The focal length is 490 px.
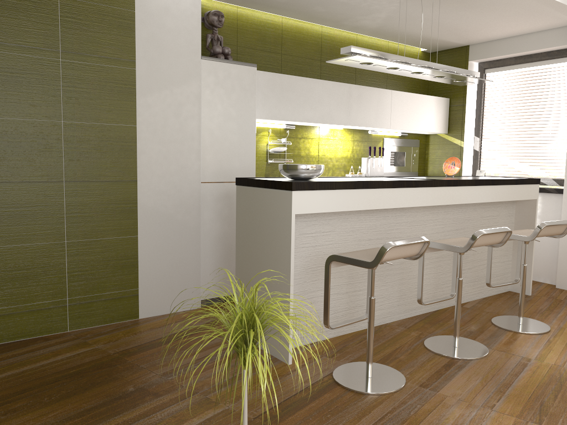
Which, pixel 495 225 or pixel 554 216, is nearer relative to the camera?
pixel 495 225

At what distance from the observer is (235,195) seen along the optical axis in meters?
4.26

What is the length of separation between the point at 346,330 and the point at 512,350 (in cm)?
113

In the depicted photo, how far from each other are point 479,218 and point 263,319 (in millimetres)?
3417

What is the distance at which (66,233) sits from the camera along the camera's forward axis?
3.47 m

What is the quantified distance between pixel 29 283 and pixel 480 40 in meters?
5.21

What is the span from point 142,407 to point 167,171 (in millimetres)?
1915

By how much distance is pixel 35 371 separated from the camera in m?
2.88

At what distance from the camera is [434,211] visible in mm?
4083

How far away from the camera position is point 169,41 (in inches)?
149

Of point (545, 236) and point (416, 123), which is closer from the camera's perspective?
point (545, 236)

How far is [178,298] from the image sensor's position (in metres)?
4.03

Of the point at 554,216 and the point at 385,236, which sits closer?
the point at 385,236

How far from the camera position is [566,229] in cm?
372

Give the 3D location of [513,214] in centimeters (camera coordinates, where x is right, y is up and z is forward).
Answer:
(226, -2, 482)

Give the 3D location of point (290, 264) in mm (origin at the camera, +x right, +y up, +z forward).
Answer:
(42, -317, 2977)

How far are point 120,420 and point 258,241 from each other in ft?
4.44

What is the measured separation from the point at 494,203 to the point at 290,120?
2.07 m

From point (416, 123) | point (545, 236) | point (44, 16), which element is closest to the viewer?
point (44, 16)

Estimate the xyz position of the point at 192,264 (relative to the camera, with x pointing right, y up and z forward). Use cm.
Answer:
(-75, -43, 408)

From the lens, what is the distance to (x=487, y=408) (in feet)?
8.37

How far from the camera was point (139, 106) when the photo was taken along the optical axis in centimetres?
369

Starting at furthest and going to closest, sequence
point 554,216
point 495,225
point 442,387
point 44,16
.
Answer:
point 554,216 → point 495,225 → point 44,16 → point 442,387
